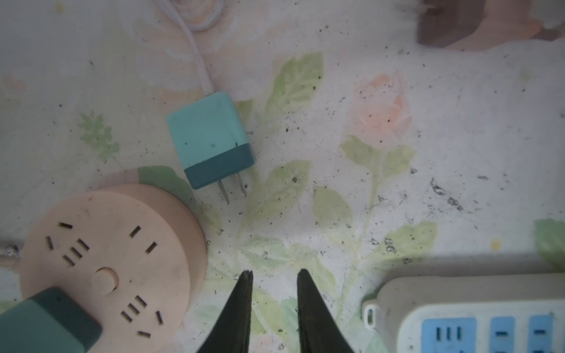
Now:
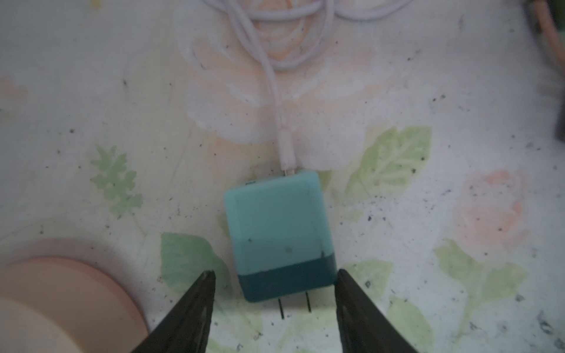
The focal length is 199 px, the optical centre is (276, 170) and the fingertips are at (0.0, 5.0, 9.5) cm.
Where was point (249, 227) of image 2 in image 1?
[184, 134]
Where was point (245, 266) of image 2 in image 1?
[185, 162]
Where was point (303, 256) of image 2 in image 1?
[223, 148]
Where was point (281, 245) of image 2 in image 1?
[207, 143]
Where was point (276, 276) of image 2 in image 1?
[209, 166]
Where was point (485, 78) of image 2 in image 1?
[357, 7]
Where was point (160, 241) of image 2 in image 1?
[137, 174]
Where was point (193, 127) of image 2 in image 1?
[145, 86]
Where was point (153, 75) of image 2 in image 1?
[110, 53]
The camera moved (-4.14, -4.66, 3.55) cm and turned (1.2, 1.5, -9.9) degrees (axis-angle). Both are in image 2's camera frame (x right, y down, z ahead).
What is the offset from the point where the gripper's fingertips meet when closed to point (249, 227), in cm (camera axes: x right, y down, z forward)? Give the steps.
Same point in image 1: (184, 134)
Lens distortion: small
Corrected for the turn = (184, 134) rotated by (-1.2, -1.5, 9.9) degrees = (185, 122)
Disparity in y = 122 - 227 = -105 px
Pixels from centre = 122 - 170 = -48 px
Depth = (focal length × move down - pixels from centre × move ahead) / disparity = (199 × (-4.66) - (-48) × 3.55) / (-105) = (-927.34 - (-170.4)) / (-105) = -756.94 / (-105) = 7.2 cm
Right of the camera ≈ -1.0 cm
Down from the camera ≈ 1.9 cm
Offset = (right, down, depth) - fingertips = (-1.0, 1.9, 7.2) - (0.0, 5.0, 9.5) = (-1.0, -3.1, -2.3) cm
Between the fingers? no
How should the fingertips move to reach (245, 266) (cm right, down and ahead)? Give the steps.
Same point in image 1: (185, 162)
Lens distortion: small
Corrected for the turn = (185, 162) rotated by (-1.2, -1.5, 9.9) degrees = (181, 150)
Disparity in y = 150 - 266 = -116 px
Pixels from centre = 150 - 170 = -20 px
Depth = (focal length × move down - pixels from centre × move ahead) / disparity = (199 × (-4.66) - (-20) × 3.55) / (-116) = (-927.34 - (-71)) / (-116) = -856.34 / (-116) = 7.4 cm
Right of the camera ≈ -1.2 cm
Down from the camera ≈ 3.3 cm
Offset = (right, down, depth) - fingertips = (-1.2, 3.3, 7.4) - (0.0, 5.0, 9.5) = (-1.2, -1.7, -2.1) cm
Between the fingers? no
